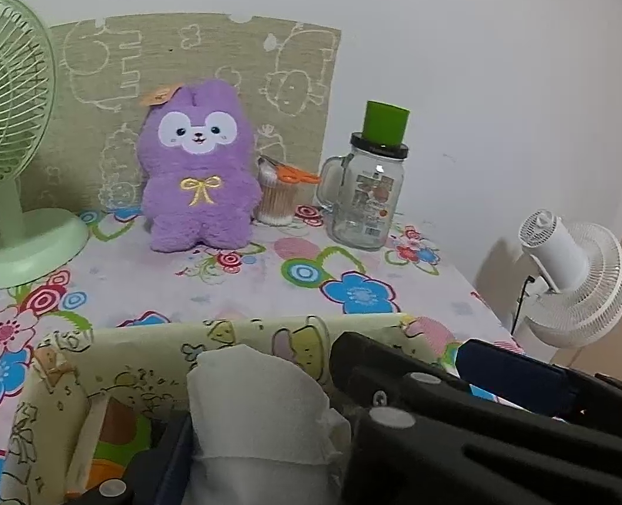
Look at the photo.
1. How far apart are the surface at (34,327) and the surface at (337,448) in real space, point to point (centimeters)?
Around 30.6cm, point to point.
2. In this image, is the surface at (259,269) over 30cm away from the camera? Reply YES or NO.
YES
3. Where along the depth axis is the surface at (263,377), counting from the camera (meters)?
Looks like 0.091m.
